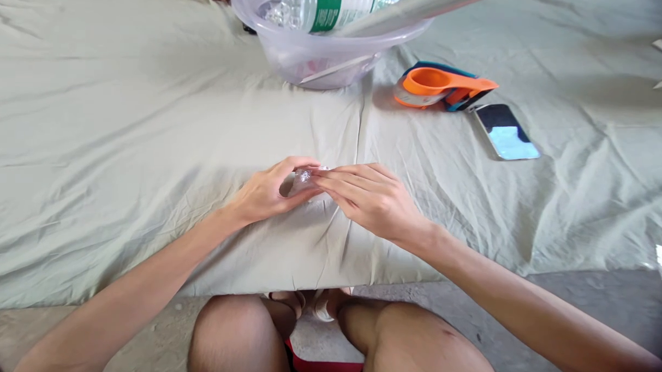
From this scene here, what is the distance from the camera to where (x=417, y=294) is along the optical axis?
2.619ft

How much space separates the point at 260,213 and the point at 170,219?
0.521ft

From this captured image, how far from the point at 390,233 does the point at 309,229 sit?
113 mm

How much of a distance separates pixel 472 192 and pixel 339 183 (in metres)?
0.291

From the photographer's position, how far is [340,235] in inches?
11.01

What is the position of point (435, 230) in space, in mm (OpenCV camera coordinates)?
(112, 66, 229)

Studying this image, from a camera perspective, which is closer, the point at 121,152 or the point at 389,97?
the point at 121,152

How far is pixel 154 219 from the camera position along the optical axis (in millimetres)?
203

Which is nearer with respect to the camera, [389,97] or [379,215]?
[379,215]

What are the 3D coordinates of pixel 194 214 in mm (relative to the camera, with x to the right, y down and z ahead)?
(-212, 59, 227)

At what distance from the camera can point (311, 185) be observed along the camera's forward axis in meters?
0.232

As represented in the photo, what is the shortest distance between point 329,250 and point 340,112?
0.339 m

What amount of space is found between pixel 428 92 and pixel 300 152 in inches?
10.83

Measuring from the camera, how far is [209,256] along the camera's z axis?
0.705ft

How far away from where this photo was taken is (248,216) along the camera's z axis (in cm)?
20.4

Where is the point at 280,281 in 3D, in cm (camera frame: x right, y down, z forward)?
(-7.2, 18.0, 23.3)

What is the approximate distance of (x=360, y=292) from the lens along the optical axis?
71.8 cm

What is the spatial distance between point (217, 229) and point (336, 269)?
0.187 metres

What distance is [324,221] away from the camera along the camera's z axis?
0.917ft

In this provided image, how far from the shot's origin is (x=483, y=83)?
39.2 centimetres

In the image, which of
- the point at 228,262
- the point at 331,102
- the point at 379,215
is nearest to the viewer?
the point at 379,215

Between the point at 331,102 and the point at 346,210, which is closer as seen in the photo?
the point at 346,210

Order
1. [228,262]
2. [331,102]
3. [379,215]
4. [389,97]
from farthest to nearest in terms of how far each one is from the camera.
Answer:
[389,97]
[331,102]
[228,262]
[379,215]
